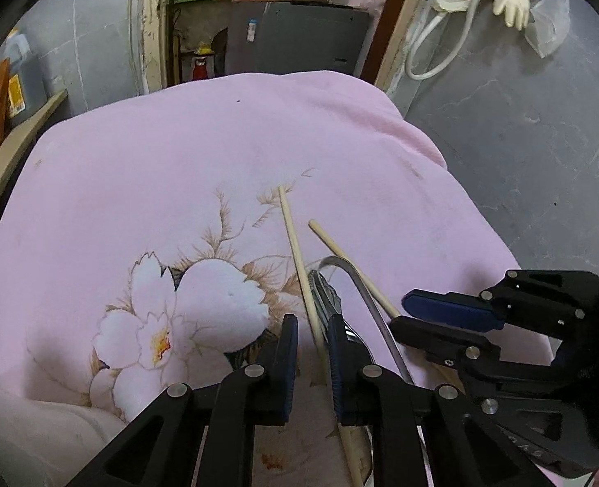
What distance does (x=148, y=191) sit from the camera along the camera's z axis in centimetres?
15.2

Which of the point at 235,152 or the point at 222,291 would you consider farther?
the point at 235,152

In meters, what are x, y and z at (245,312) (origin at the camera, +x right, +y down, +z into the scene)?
(-0.027, 0.034, 0.121)

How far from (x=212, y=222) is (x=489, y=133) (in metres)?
0.780

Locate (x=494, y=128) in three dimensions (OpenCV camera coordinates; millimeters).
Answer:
(553, -345, 504)

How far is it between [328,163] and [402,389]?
0.173m

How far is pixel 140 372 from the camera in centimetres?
9.2

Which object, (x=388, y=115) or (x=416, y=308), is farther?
(x=388, y=115)

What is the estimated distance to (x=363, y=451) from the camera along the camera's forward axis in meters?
0.088

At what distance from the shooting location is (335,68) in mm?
954

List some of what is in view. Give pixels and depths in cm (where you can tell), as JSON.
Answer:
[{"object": "dark cabinet", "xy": [296, 38]}, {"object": "fork", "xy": [329, 297], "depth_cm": 13.5}, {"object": "pink flowered cloth", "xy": [144, 178], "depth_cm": 15.8}]

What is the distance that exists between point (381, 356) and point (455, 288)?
3.04 inches

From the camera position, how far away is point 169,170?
0.165 m

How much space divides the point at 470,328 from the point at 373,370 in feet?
0.266

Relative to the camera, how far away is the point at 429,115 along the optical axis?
0.713m

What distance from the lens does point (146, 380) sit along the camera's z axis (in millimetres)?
91

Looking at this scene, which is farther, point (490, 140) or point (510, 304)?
point (490, 140)

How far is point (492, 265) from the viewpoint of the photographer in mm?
166
